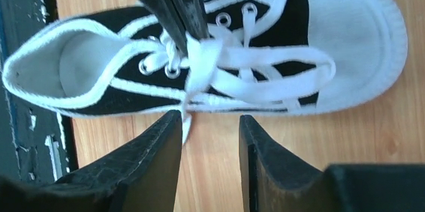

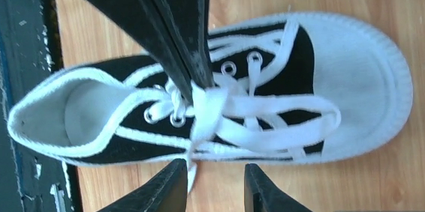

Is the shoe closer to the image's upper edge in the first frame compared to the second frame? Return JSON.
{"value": "yes"}
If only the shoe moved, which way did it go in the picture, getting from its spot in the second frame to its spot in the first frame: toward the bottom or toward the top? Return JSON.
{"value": "toward the top"}
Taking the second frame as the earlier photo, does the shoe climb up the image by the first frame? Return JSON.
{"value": "yes"}
